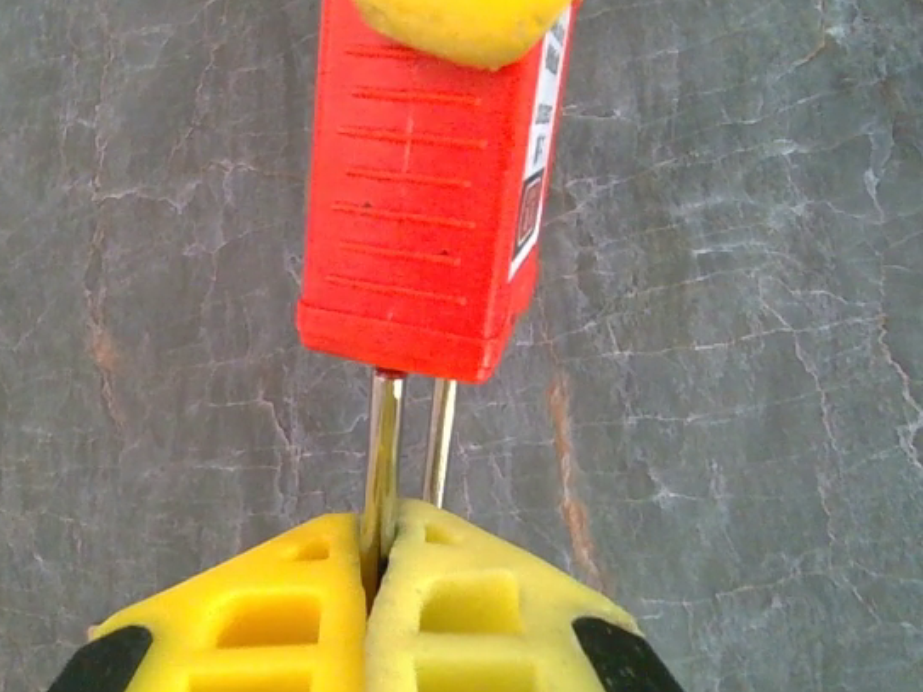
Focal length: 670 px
* **TCP correction for the padlock at (422, 211):** right by 0.1 inches, then up by 2.1 inches
* **distance from camera to the padlock at (422, 211):** 2.4 inches
